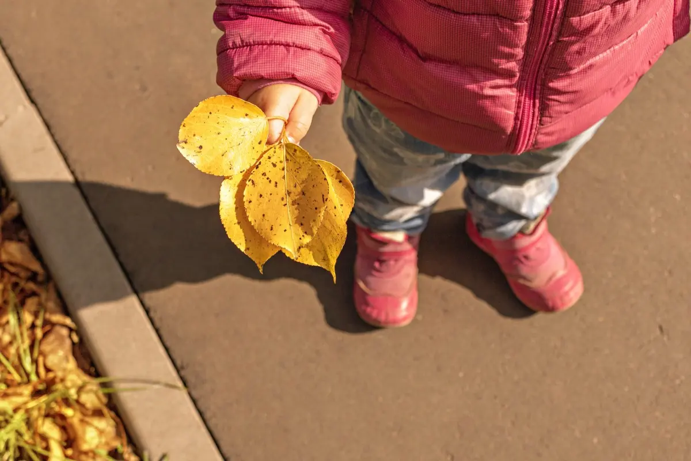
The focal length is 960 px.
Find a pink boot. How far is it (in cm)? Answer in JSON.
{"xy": [535, 267], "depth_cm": 97.8}
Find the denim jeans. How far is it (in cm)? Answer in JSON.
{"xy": [434, 169], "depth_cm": 84.0}
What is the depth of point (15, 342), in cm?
96.6
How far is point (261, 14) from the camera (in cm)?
63.2
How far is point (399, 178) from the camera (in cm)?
84.3
